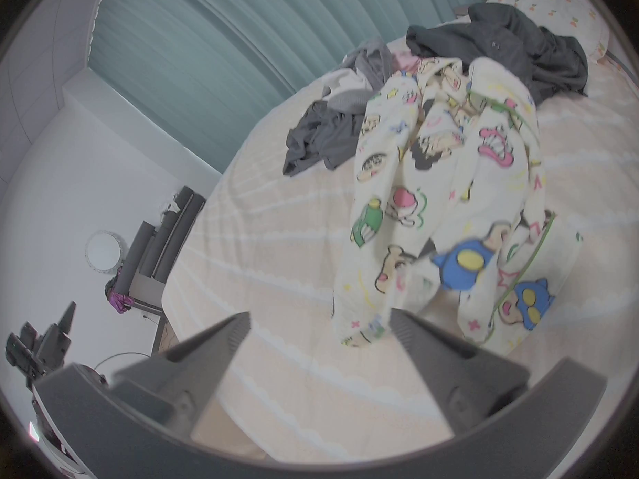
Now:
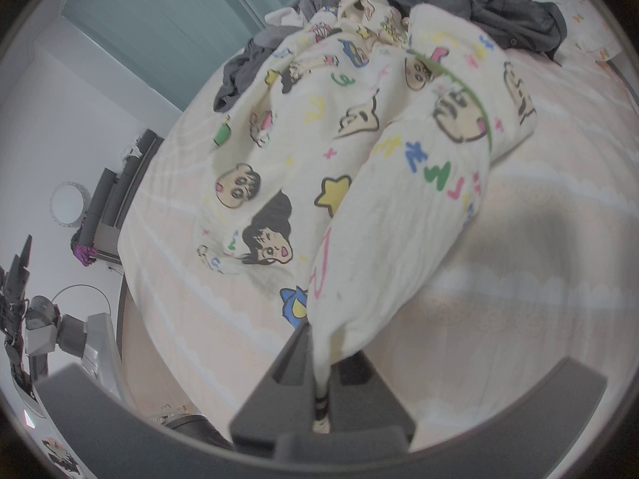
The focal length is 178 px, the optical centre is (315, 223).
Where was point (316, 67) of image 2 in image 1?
[454, 147]
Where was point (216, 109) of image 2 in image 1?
[285, 173]
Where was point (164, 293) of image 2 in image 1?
[268, 380]
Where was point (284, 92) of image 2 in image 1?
[419, 168]
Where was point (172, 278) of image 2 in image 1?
[282, 365]
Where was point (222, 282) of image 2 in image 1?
[383, 371]
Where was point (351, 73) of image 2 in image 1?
[476, 152]
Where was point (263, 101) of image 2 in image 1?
[397, 177]
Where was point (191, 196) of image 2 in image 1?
[288, 270]
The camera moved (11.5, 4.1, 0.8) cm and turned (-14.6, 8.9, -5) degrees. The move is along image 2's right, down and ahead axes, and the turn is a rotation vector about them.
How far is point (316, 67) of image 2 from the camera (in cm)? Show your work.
In image 1: (454, 147)
Lens distortion: too large to triangulate
Estimated depth ≈ 12.3 cm
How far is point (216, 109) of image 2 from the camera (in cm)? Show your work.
In image 1: (285, 173)
Lens distortion: too large to triangulate
Estimated depth ≈ 33.0 cm
